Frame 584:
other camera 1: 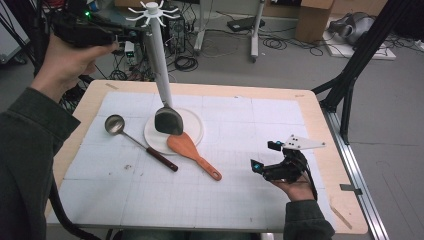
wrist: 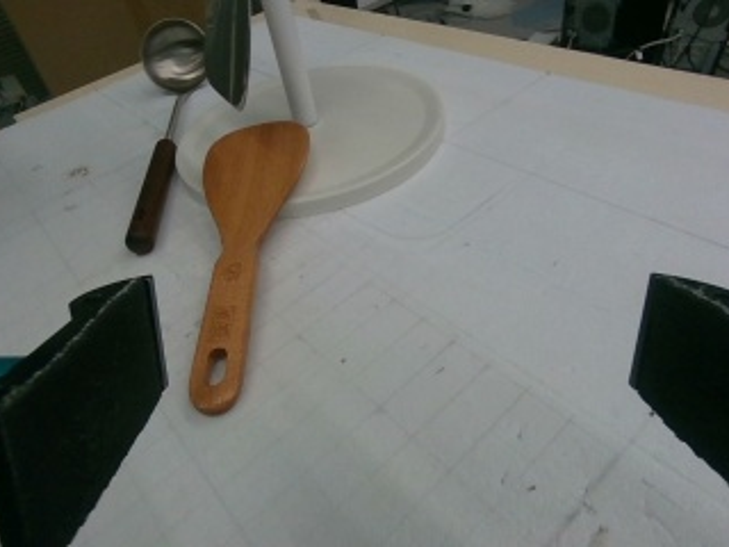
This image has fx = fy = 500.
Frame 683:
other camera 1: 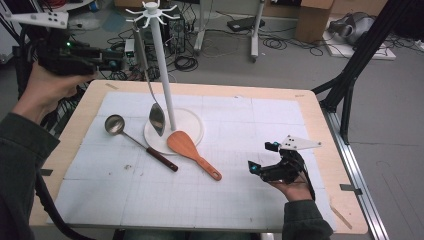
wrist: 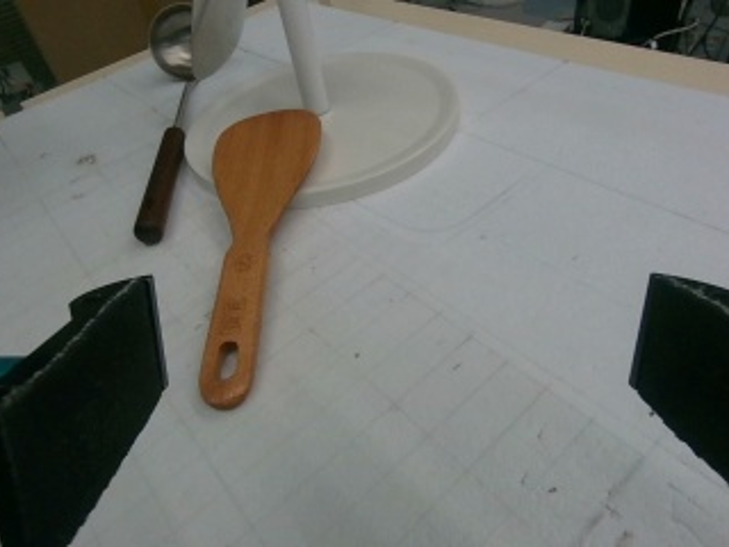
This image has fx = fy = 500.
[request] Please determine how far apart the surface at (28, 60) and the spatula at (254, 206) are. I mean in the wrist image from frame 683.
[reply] I'd say 246.8 centimeters.
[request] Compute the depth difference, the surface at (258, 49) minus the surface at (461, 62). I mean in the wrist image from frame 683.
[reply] 9.7 centimeters.
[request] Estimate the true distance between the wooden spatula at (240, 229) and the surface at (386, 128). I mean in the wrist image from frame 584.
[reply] 13.7 centimeters or so.
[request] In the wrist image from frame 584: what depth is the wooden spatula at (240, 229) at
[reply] Somewhere near 28.8 centimeters.
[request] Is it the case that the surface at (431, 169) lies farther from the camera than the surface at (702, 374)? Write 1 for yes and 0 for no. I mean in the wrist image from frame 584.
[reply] 1
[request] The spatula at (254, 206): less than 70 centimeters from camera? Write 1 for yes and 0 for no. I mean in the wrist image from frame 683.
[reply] 1
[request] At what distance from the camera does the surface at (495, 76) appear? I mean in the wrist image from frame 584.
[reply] It's about 42.1 centimeters away.
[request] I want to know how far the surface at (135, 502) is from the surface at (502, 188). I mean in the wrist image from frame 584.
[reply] It's about 25.5 centimeters.
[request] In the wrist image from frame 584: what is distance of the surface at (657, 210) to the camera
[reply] Somewhere near 27.4 centimeters.
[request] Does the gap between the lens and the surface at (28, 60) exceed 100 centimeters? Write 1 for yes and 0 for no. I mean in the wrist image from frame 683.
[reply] 1
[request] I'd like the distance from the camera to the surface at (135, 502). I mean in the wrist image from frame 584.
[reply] Depth: 19.3 centimeters.
